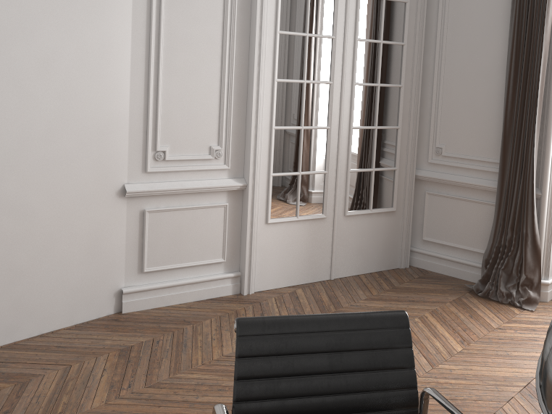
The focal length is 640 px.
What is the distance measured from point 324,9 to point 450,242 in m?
2.13

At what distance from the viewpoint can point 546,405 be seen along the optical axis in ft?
1.56

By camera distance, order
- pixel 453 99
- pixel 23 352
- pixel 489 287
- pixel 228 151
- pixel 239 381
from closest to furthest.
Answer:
pixel 239 381
pixel 23 352
pixel 228 151
pixel 489 287
pixel 453 99

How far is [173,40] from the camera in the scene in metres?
4.01

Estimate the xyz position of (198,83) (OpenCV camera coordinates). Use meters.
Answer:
(-0.51, -0.81, 4.16)

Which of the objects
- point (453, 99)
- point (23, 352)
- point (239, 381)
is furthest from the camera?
point (453, 99)

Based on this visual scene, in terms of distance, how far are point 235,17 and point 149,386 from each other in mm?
2335

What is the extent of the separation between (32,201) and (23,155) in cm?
26

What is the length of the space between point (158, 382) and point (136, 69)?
72.2 inches

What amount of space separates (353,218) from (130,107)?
1960 mm

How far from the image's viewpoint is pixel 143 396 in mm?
3182

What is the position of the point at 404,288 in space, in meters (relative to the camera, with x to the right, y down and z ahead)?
(0.97, 0.60, 4.88)

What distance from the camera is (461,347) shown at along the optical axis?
3.86m

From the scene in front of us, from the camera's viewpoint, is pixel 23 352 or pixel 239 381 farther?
pixel 23 352

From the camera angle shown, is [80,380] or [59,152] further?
[59,152]

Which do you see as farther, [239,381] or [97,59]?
[97,59]

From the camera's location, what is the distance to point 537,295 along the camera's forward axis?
456cm

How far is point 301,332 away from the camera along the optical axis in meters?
1.70

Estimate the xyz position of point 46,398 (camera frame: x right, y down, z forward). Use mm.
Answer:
(-1060, 874, 3132)

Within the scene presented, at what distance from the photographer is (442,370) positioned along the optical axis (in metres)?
3.55

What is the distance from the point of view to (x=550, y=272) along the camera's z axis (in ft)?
15.4

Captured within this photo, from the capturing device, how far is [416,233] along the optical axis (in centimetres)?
541

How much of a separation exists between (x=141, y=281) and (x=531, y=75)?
3.06 metres
